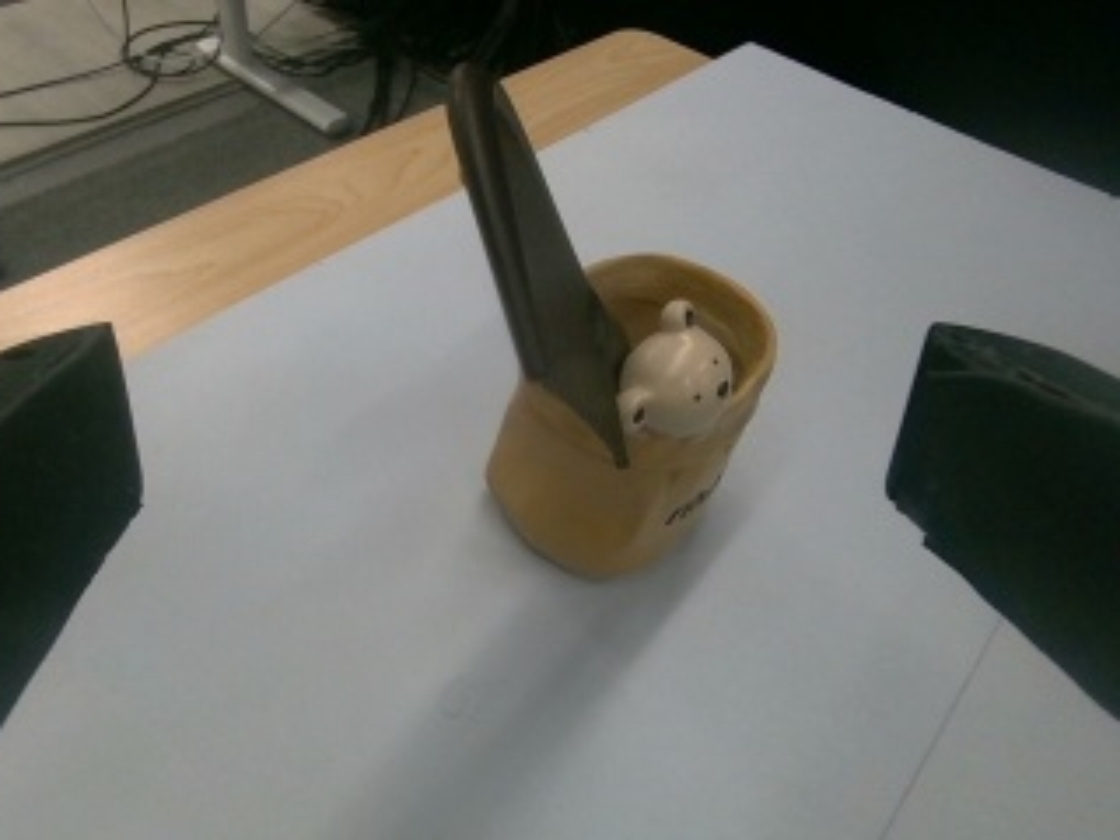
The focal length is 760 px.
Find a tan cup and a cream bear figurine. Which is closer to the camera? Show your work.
Tan cup: at (603, 516), depth ≈ 22.9 cm
Cream bear figurine: at (680, 365), depth ≈ 18.4 cm
Compare the depths: 18.4 < 22.9
Closer: cream bear figurine
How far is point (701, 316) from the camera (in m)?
0.252
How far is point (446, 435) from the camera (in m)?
0.293
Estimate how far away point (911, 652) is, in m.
0.249
